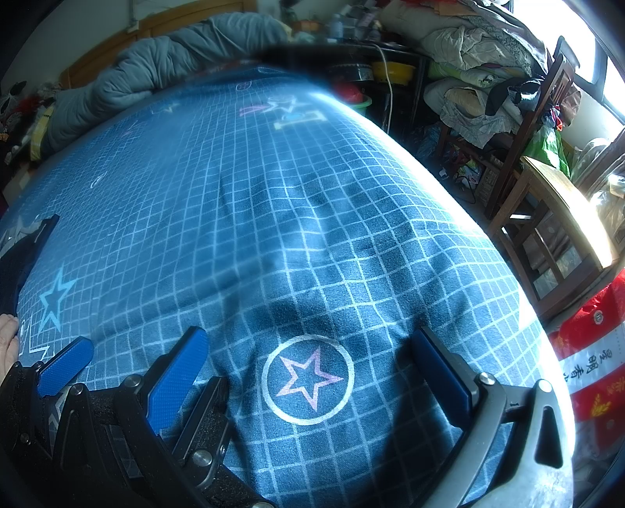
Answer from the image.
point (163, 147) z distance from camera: 25.5 cm
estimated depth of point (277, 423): 8.3 cm
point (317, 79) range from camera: 90.0 cm
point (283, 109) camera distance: 27.8 cm
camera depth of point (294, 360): 10.0 cm
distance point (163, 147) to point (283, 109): 17.7 cm
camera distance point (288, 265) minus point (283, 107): -16.0 cm
